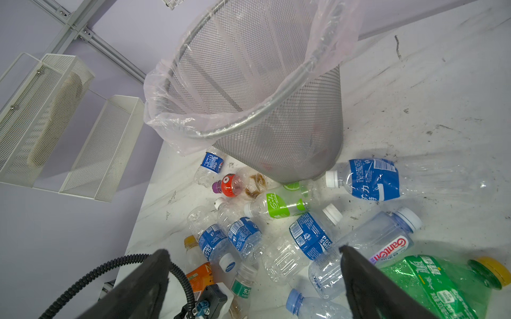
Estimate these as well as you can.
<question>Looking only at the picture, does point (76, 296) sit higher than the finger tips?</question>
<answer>No.</answer>
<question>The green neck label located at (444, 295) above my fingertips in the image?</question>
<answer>No.</answer>
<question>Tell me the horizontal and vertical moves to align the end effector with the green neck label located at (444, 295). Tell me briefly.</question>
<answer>Go 23.6 centimeters right and 15.5 centimeters down.</answer>
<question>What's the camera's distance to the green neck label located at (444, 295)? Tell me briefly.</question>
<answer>Approximately 21.9 centimeters.</answer>
